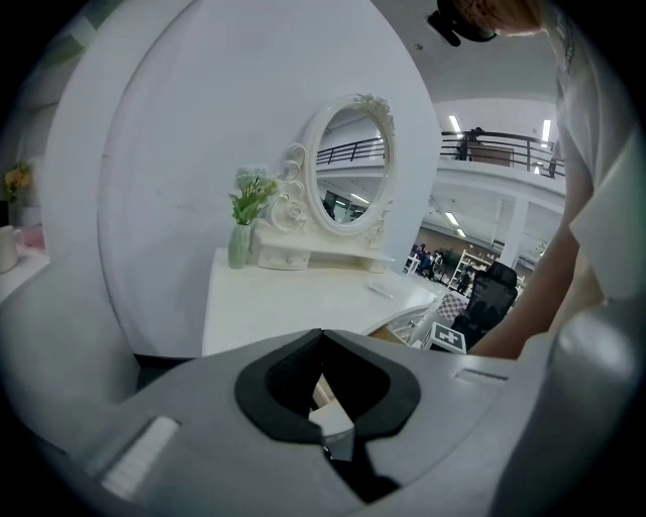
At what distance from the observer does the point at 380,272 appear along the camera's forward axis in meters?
0.844

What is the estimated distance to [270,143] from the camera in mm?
462

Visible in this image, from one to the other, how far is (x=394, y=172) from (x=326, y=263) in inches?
25.99

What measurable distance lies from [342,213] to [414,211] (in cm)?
74.8

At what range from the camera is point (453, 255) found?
4511 millimetres

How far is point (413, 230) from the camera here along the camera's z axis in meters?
1.205

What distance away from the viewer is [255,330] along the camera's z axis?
23.8 cm

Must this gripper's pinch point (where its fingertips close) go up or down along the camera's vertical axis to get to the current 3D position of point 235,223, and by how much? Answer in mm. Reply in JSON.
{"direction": "up", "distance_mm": 144}

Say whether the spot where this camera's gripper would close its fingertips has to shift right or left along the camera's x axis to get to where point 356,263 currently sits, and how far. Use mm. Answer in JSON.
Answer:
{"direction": "right", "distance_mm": 177}

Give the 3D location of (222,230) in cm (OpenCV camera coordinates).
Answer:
(-37.3, -9.6, 49.7)

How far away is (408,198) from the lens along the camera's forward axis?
987mm

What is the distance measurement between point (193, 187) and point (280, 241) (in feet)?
1.195

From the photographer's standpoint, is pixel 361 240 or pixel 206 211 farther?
pixel 361 240

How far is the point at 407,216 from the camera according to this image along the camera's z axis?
1.061 metres

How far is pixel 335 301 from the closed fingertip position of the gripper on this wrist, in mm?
316

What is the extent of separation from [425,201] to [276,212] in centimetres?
130.9

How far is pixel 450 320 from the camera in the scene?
8.066 ft

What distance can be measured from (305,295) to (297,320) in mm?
106

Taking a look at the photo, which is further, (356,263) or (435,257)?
(435,257)

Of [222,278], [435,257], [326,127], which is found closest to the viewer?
[222,278]

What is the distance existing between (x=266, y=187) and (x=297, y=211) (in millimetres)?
192

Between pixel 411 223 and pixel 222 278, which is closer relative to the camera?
pixel 222 278

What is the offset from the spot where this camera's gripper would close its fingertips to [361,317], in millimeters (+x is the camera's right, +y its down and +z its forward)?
(91, 106, 266)

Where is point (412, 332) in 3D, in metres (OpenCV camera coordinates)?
(0.440, 0.379, 0.649)

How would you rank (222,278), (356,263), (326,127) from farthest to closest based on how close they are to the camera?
(356,263), (326,127), (222,278)

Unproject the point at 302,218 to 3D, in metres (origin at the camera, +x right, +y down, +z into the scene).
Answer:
(-0.086, -0.153, 0.598)

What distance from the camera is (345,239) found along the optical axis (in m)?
0.773
